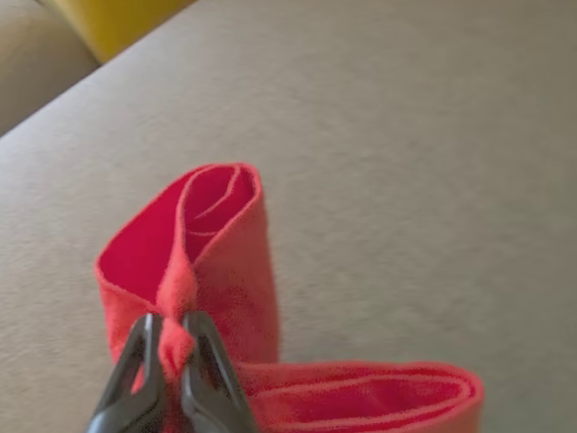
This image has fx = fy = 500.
Looking at this photo, what's the depth of the spot at pixel [379, 172]? A rough figure will do.
=> Roughly 224 millimeters.
What's the z-distance of the spot at pixel [199, 37] from the camera? A rough figure will do.
=> Roughly 324 millimeters.
Report the point-to-point distance between the spot at pixel [199, 37] and the spot at pixel [343, 171]. A rough figure will do.
=> Roughly 155 millimeters.
